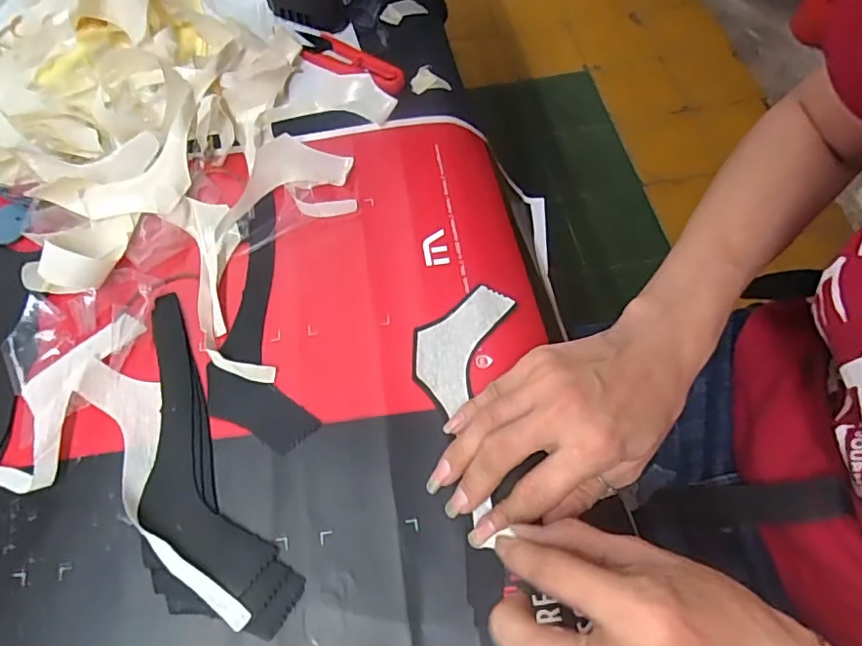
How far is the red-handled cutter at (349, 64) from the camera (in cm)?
46.3
